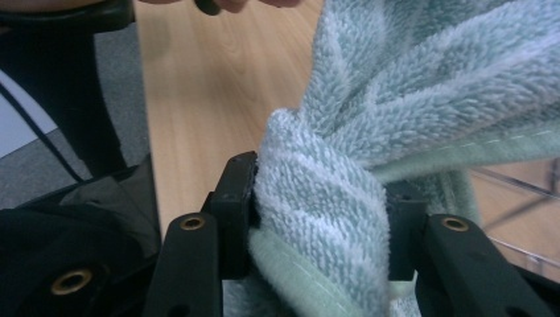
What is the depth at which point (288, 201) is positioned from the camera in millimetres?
74

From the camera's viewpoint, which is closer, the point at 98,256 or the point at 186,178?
the point at 186,178

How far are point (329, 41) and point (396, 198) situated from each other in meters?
0.04

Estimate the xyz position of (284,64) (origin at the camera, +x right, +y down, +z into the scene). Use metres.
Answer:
(0.005, -0.099, 0.304)

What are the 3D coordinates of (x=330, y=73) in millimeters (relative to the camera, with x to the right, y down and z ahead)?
(13, -22, 75)

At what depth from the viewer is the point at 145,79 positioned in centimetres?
29.3

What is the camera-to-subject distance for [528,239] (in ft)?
0.67

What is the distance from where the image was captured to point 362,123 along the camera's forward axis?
0.07 metres

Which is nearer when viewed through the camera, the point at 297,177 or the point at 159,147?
the point at 297,177

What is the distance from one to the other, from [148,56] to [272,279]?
12.33 inches

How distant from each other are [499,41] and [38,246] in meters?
0.33

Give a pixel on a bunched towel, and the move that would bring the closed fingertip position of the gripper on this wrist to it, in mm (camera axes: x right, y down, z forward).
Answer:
(330, 198), offset (4, 3, -42)

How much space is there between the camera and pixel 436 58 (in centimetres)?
6.7

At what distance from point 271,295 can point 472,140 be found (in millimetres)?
64

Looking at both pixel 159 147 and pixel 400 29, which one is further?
pixel 159 147

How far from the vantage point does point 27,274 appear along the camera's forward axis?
0.23 metres

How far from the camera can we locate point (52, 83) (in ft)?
1.07

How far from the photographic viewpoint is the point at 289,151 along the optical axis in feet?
0.25
